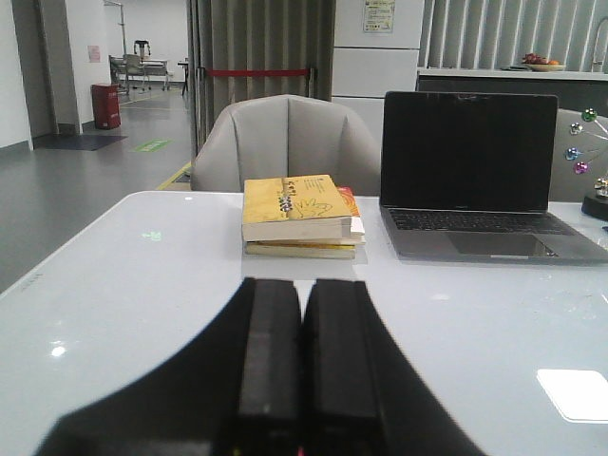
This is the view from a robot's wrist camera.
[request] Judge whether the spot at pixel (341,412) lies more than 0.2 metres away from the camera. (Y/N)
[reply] N
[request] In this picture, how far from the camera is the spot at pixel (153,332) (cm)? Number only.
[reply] 47.2
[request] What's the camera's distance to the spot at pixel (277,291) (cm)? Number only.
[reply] 11.1
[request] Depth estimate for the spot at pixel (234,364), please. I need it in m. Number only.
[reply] 0.081
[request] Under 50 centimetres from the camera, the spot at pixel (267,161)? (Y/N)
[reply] N
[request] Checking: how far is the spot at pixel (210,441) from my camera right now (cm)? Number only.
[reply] 6.1
